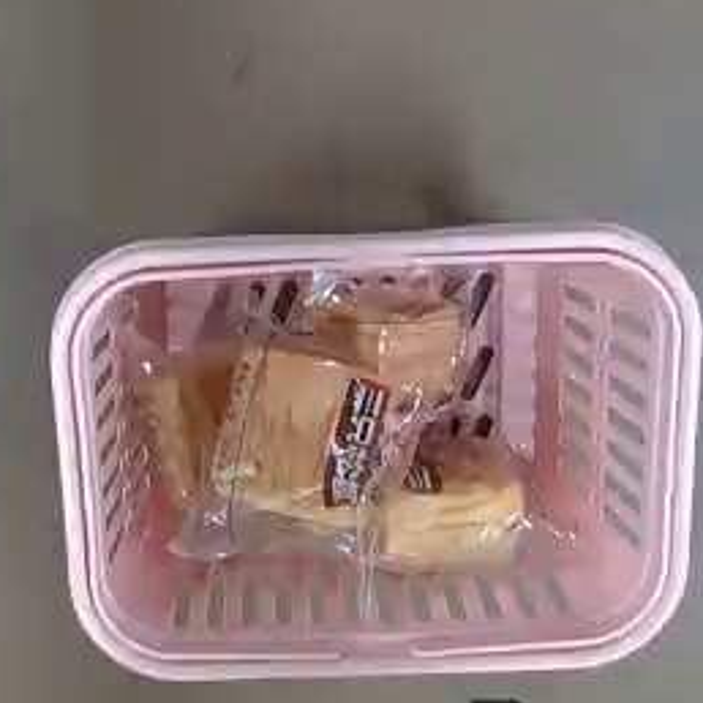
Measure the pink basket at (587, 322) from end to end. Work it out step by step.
Physical span ≈ 26.7 cm
Endpoints: (60, 460), (692, 445)
Span in the image = sqrt((692 - 60)^2 + (460 - 445)^2) = 632 px
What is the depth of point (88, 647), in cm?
64.8
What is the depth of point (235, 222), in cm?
58.7
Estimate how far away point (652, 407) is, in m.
0.46
